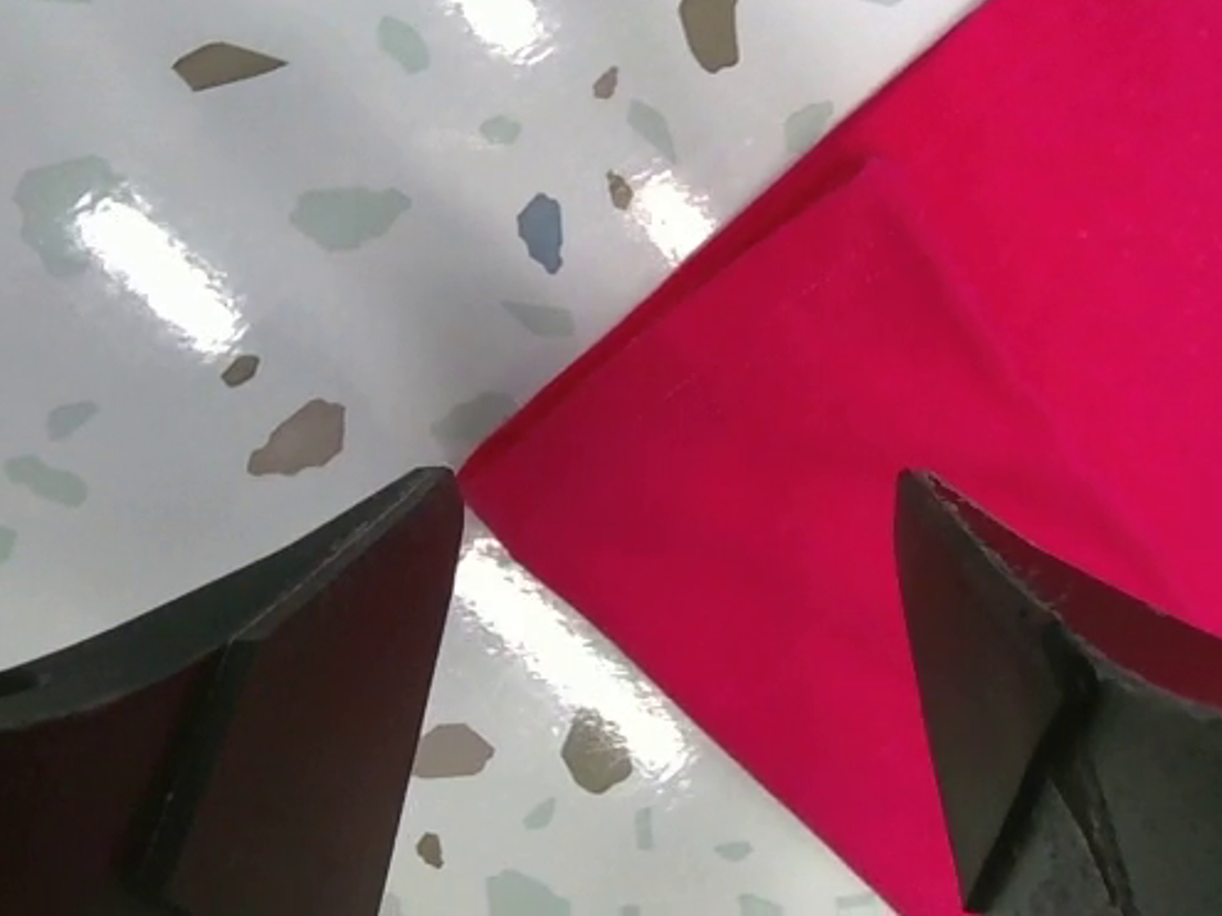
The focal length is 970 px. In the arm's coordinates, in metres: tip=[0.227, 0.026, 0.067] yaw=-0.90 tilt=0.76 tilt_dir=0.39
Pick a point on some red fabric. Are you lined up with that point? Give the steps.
Red fabric: at (1141, 267)
Where the gripper would land if lowered straight down: (614, 415)
Error right in the picture ≈ 0.131 m
Error up in the picture ≈ 0.030 m
Picture right, in the arm's axes = (cos(yaw), sin(yaw)) = (cos(-0.90), sin(-0.90)) = (0.622, -0.783)
Picture up, in the arm's axes = (-sin(yaw), cos(yaw)) = (0.783, 0.622)
Move = error right × picture right + error up × picture up = 0.131 × (0.622, -0.783) + 0.030 × (0.783, 0.622) = (0.105, -0.084) m
New position = tip + move = (0.227, 0.026) + (0.105, -0.084) = (0.332, -0.058) m
Length of the move = √(0.105² + (-0.084)²) = 0.134 m
Lined up (within 0.02 m)? 0.134 ≥ 0.02, so no
